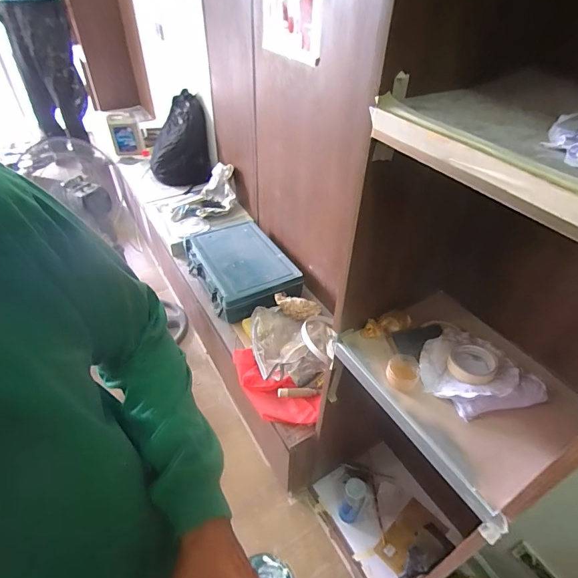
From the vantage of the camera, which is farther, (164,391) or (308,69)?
(308,69)

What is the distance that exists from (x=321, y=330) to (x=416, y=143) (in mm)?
942

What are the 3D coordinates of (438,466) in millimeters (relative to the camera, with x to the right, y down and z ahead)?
(262, 311, 674)

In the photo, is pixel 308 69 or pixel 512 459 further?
pixel 308 69

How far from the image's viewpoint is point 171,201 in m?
2.11

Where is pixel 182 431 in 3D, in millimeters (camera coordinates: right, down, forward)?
(-100, 134, 358)

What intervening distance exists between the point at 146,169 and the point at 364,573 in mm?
2184

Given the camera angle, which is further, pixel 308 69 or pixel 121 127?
pixel 121 127

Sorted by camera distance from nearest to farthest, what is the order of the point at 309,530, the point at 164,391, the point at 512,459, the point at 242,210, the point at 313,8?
the point at 164,391 < the point at 512,459 < the point at 313,8 < the point at 309,530 < the point at 242,210

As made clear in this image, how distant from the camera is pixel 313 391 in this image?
123.8 centimetres

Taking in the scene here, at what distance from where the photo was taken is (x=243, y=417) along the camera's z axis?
160.0 cm

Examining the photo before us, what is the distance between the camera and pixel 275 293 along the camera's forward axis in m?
1.44

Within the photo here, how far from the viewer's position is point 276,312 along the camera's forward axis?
55.01 inches

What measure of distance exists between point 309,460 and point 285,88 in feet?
4.49

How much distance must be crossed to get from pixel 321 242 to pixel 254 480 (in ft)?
3.09

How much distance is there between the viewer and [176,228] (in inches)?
74.25

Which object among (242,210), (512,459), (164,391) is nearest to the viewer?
(164,391)

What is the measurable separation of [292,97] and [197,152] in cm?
80.5

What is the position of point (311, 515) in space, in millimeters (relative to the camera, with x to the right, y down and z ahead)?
(77, 795, 1344)

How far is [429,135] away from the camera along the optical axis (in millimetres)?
458

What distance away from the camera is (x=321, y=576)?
120.6 centimetres

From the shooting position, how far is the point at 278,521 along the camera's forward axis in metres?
1.35

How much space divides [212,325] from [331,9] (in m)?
1.10
